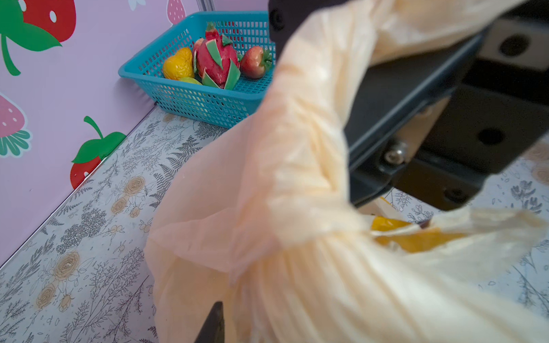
Give the depth of the spot at <103, 176> relative to the camera. Give it in inches. Answer in a sentence.
From where the picture was taken, the spot at <103, 176> is about 16.2 inches away.

What depth does the camera see the spot at <6, 341> at? Give it in inches. Answer in a sentence.
From the lens, the spot at <6, 341> is about 10.0 inches away.

How far from the camera would you say the spot at <111, 90> is? Give it in inches. Answer in a sentence.
The camera is separated from the spot at <111, 90> by 18.3 inches.

Which is closer: the spot at <5, 103>, the spot at <482, 106>? Answer in a sentence.
The spot at <5, 103> and the spot at <482, 106> differ in depth, and the closer of them is the spot at <482, 106>.

Which is closest to the camera between the spot at <74, 189> and the spot at <485, 123>? Answer in a sentence.
In the comparison between the spot at <74, 189> and the spot at <485, 123>, the closer to the camera is the spot at <485, 123>.

Report the point-to-point distance between the spot at <111, 90> and the spot at <103, 176>. Give it in inches. Answer in a sentence.
The vector from the spot at <111, 90> to the spot at <103, 176> has a length of 7.2 inches.

How much is the distance from the spot at <485, 123> to the spot at <5, 103>? Give it in inches. Reply in plain English.
Straight-line distance, the spot at <485, 123> to the spot at <5, 103>: 21.8 inches.

